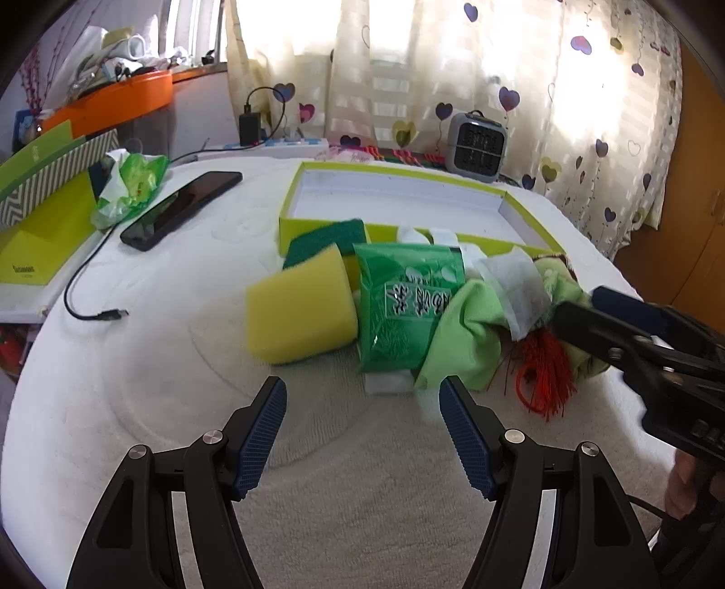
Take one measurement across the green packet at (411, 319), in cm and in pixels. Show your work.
Actual span ≈ 7.2 cm
Edge pixels: (409, 243), (413, 371)
Span in pixels = sqrt((413 - 409)^2 + (371 - 243)^2) = 128 px
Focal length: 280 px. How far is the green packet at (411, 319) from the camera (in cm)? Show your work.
Distance = focal length * actual span / span in pixels = 280 * 7.2 / 128 = 15.8 cm
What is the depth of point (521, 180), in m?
0.581
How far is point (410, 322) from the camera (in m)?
0.143
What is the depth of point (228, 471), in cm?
6.2
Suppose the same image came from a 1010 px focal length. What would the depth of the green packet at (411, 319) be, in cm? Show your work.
Distance = focal length * actual span / span in pixels = 1010 * 7.2 / 128 = 56.8 cm
